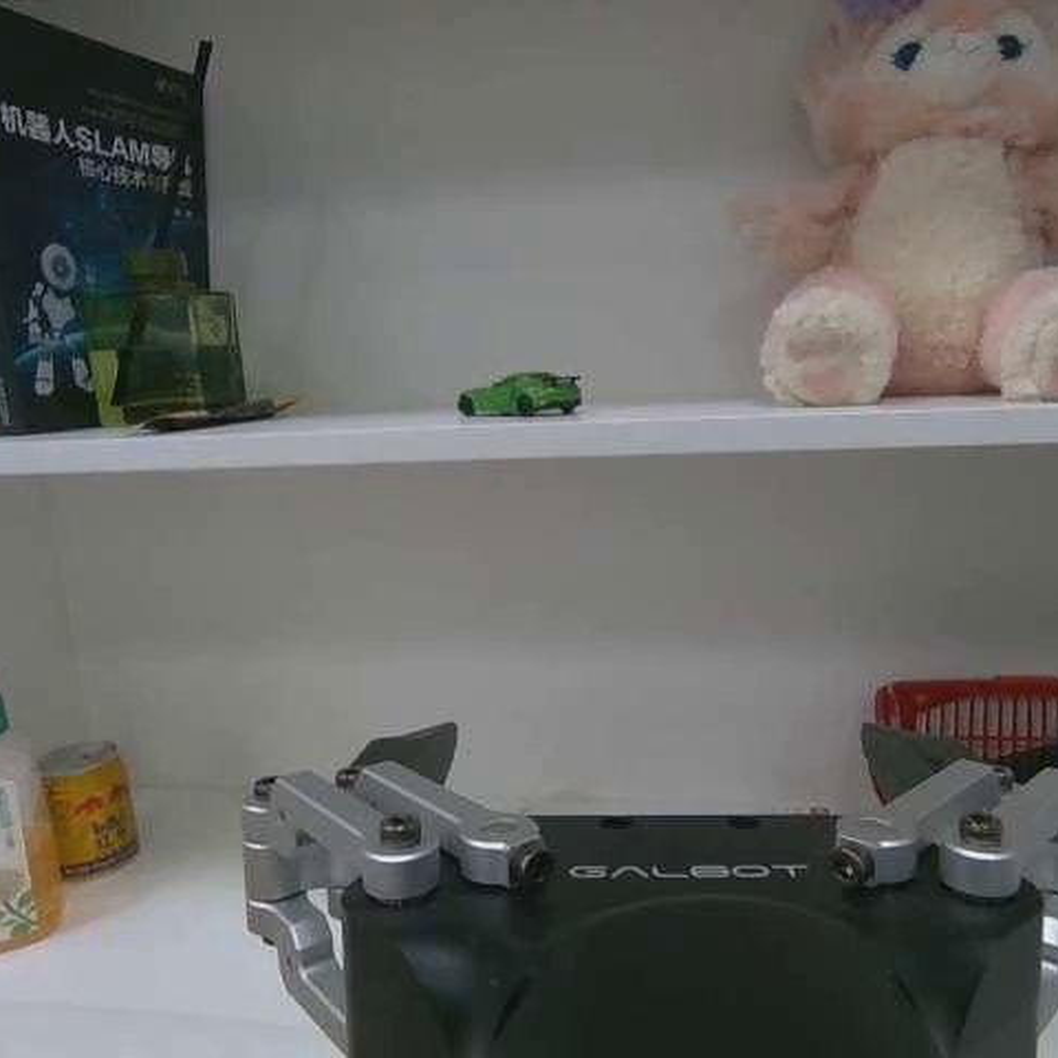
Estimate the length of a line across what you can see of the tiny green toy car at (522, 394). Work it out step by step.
Real span ≈ 7.2 cm
Opposite edges: (463, 394), (580, 394)
Span in the image = 580 - 463 = 117 px
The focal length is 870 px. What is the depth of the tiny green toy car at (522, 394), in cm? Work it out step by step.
Depth = focal length × real span / span in the image = 870 × 7.2 / 117 = 53.5 cm
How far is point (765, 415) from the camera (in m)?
0.44
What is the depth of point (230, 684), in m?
0.78
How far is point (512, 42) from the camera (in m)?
0.63
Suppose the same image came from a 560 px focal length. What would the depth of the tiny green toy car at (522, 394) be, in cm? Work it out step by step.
Depth = focal length × real span / span in the image = 560 × 7.2 / 117 = 34.5 cm
